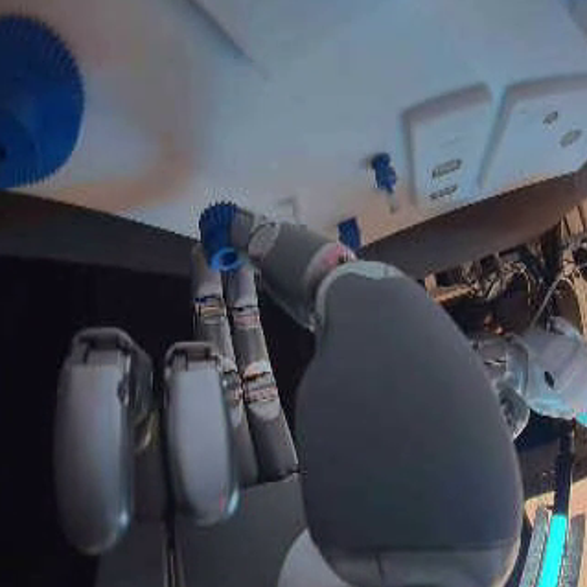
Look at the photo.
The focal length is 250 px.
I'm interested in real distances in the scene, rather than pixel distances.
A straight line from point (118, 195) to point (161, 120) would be 5.1 cm long.
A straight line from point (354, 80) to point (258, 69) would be 4.1 cm long.
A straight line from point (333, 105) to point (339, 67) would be 2.0 cm long.
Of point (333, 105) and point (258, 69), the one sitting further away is point (333, 105).
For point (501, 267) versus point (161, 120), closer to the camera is point (161, 120).
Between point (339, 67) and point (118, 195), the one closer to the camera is point (339, 67).
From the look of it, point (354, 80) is 9.3 cm from the camera.
